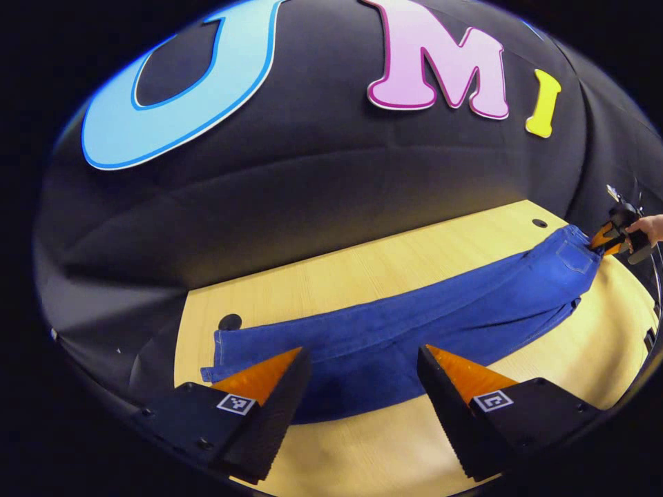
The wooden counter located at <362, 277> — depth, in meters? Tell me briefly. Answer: Maybe 0.391 metres.
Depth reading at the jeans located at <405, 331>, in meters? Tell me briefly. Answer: The jeans located at <405, 331> sits about 0.282 metres away.
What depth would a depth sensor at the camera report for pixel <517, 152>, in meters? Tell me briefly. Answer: Somewhere near 0.344 metres.
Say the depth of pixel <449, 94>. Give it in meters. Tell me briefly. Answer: I'd say 0.221 metres.
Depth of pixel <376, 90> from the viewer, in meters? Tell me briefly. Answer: About 0.209 metres.
